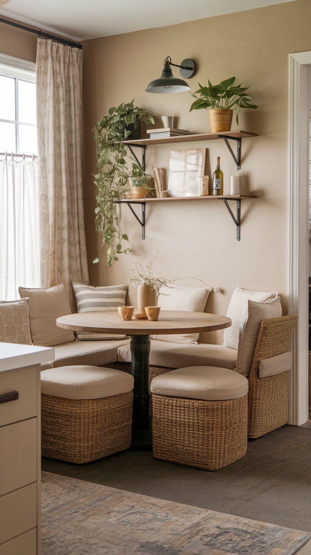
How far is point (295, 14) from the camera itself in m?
3.93

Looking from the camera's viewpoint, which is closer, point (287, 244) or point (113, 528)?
point (113, 528)

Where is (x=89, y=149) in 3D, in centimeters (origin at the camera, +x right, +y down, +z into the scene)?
(-56, -109, 504)

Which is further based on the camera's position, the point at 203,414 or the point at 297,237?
the point at 297,237

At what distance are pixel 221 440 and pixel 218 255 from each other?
1.59m

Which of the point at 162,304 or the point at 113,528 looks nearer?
the point at 113,528

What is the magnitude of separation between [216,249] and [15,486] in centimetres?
283

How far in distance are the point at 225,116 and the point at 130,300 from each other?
5.42 feet

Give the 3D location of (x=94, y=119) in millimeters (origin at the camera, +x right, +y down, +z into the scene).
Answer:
(-514, -1341, 5008)

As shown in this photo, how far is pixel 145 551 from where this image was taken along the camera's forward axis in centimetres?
230

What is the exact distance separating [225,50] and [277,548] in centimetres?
332

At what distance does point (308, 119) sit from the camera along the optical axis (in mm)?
4035

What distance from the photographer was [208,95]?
160 inches

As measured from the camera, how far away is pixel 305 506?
2713mm

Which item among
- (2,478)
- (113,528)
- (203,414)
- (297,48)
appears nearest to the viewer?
(2,478)

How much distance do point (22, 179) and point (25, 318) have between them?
3.78ft

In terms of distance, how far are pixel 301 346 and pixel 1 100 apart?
112 inches

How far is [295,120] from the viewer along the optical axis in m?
3.96

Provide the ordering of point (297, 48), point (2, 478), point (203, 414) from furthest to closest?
point (297, 48)
point (203, 414)
point (2, 478)

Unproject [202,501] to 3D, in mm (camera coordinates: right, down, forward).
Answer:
(221, 1046, 2770)

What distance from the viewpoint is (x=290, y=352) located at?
157 inches

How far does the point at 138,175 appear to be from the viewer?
463 cm

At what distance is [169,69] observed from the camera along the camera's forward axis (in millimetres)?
3840
